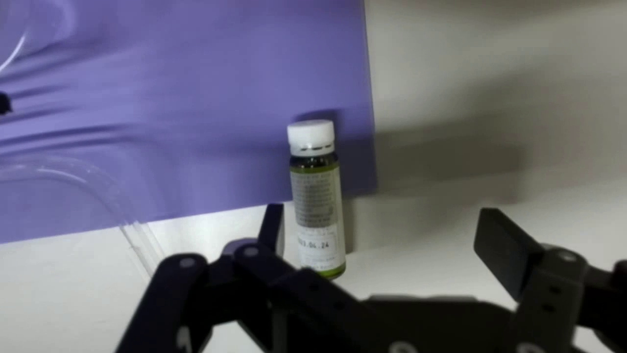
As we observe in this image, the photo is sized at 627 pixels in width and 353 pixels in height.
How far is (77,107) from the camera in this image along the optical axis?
17.2 cm

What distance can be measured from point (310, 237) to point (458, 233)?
0.09m

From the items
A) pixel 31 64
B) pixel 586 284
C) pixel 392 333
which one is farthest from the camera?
pixel 31 64

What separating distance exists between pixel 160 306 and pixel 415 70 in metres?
0.16

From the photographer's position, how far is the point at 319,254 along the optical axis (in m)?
0.17

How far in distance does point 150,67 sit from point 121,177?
0.06m

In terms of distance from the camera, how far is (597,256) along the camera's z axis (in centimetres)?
21.0

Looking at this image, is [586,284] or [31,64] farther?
[31,64]

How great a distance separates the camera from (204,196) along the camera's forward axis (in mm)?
184

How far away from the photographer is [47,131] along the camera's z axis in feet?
0.57

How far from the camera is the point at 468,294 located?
0.21 m

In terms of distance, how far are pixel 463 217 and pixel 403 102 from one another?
0.239 feet

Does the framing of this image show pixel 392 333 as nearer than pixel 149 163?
Yes

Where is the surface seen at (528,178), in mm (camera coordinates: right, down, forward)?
(118, 0, 198)

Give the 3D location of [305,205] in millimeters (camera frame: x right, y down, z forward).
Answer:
(-4, 13, 166)

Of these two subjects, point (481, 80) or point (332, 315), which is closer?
point (332, 315)

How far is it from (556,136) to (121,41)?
22.6 centimetres

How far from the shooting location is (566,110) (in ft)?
0.63

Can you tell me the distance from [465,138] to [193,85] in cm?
14.2

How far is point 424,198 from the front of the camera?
0.20m

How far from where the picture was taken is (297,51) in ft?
0.58

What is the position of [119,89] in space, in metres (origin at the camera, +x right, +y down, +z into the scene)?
(-0.093, -0.042, 0.171)

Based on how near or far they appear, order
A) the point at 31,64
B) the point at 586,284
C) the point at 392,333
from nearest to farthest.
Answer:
the point at 392,333 → the point at 586,284 → the point at 31,64
